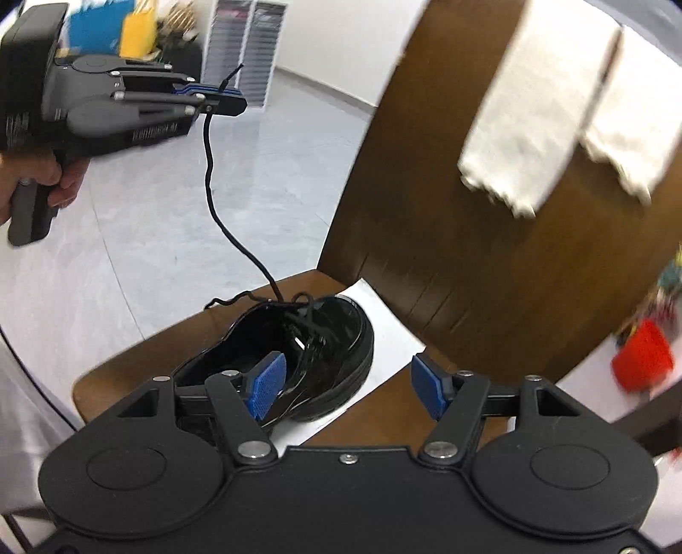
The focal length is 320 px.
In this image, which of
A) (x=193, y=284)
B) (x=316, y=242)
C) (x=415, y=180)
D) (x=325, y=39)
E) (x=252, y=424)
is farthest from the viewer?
(x=325, y=39)

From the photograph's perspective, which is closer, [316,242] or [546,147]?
[546,147]

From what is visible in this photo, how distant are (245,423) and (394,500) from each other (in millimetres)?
39

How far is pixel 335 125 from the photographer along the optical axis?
2.066 meters

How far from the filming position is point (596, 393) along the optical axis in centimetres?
106.7

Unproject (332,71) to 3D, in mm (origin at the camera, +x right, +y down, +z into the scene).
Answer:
(-124, -2049, 2509)

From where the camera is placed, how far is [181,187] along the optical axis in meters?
1.181

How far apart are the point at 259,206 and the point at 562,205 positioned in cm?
117.3

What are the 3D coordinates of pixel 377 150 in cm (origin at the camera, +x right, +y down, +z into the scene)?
(3.9, -16.6, 35.7)

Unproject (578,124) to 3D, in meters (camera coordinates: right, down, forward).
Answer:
(0.237, -0.166, 0.225)

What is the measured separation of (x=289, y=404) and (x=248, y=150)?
1588 mm

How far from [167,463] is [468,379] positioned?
0.086 meters

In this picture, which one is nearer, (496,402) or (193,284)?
(496,402)

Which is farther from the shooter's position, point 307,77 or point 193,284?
point 307,77

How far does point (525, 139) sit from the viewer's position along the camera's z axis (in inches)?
10.07

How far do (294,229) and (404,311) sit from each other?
88.3 cm

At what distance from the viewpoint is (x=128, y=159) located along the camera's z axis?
1.226 meters

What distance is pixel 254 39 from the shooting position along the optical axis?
161.8 centimetres

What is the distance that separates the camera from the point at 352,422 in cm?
32.7

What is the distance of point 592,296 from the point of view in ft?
0.976

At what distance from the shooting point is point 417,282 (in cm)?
41.3

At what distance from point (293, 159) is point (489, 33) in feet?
4.873

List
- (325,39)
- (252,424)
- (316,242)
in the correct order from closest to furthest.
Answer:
(252,424) → (316,242) → (325,39)
